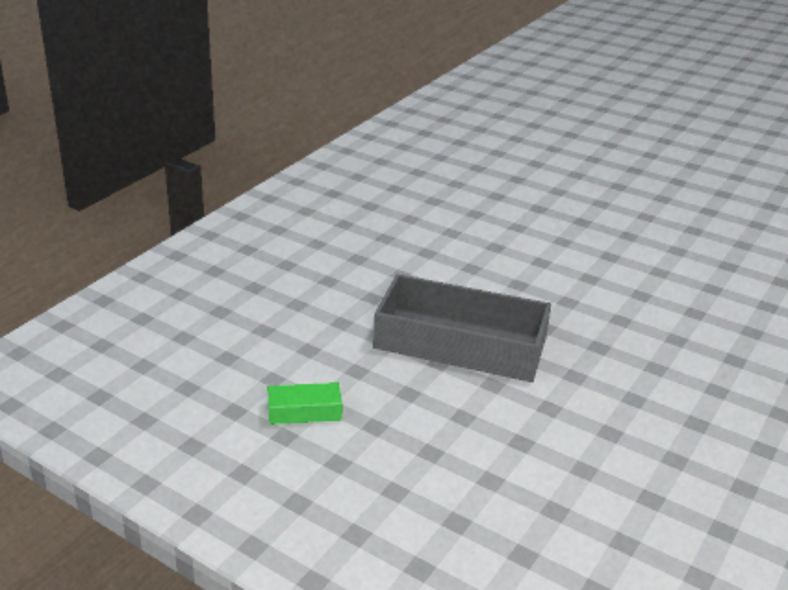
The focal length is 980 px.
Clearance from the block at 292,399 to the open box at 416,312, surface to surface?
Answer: 0.077 metres
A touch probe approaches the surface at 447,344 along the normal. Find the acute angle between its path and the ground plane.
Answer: 0 degrees
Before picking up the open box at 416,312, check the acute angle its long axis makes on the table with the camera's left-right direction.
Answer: 16 degrees
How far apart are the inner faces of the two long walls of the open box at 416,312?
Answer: 0.062 metres
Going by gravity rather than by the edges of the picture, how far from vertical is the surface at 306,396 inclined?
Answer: 88 degrees
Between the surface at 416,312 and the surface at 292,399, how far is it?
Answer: 0.183 metres
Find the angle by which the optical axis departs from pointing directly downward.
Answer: 57 degrees
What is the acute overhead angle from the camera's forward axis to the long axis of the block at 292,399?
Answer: 80 degrees
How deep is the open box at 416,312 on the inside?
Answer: 0.034 metres
